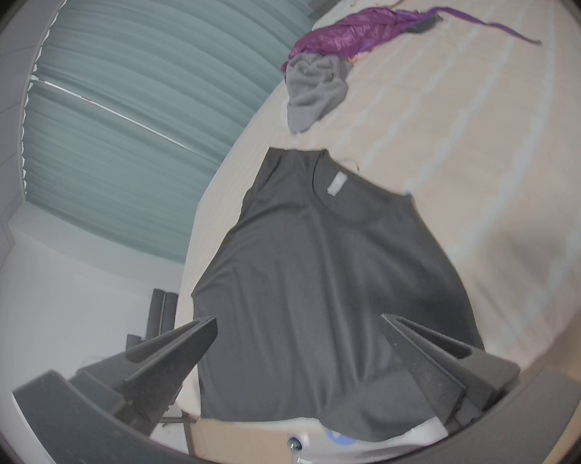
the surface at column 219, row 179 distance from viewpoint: 109 cm
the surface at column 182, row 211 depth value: 182 cm
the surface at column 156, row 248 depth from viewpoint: 209 cm
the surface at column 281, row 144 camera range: 46 cm
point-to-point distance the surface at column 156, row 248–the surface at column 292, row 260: 261 cm
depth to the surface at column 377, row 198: 18 cm
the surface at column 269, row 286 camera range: 27 cm
